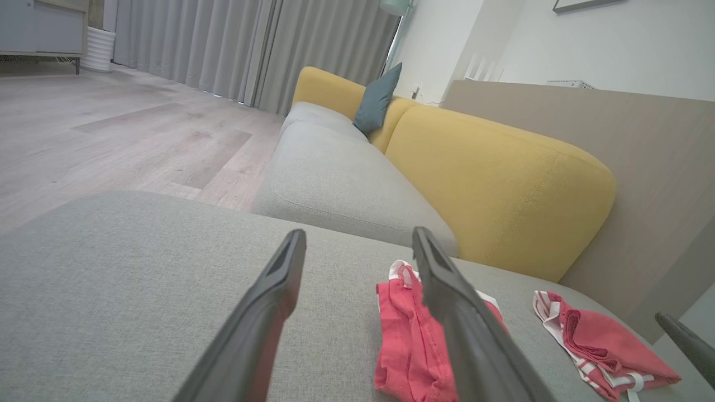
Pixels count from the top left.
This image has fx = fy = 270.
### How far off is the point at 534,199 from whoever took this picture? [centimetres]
I'd estimate 67.2 centimetres.

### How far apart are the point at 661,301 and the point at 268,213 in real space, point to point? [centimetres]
They're about 97.6 centimetres apart.

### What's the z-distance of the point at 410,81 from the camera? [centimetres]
247.5 centimetres from the camera.

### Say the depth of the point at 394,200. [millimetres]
About 787 millimetres from the camera.

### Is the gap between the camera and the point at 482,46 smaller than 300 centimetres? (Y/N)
Y

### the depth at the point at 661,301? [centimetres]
62.7 centimetres.

